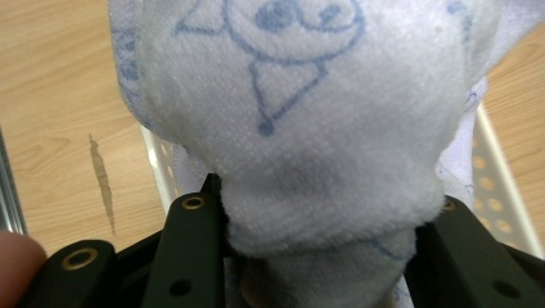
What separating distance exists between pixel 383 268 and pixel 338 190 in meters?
0.025

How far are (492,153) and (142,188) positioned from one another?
269mm

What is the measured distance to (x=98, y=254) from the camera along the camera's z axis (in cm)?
6.3

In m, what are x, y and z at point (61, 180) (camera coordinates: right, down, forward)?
(-0.189, 0.023, 0.248)

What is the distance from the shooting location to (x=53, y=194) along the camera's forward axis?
0.246 meters

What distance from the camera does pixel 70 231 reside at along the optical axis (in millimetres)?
244

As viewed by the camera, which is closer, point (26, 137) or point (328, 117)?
point (328, 117)

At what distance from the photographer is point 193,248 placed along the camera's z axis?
0.062 m

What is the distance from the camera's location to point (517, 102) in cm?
26.2

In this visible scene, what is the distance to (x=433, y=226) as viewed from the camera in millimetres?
67

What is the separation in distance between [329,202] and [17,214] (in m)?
0.305

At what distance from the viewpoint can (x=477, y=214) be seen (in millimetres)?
204

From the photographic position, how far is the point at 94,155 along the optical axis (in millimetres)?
250

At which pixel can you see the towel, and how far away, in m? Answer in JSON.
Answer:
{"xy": [302, 128], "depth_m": 0.051}

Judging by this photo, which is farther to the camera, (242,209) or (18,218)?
(18,218)

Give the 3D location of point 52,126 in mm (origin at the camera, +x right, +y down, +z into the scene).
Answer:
(-201, -25, 252)

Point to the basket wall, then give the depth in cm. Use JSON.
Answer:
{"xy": [498, 193], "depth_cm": 18.1}
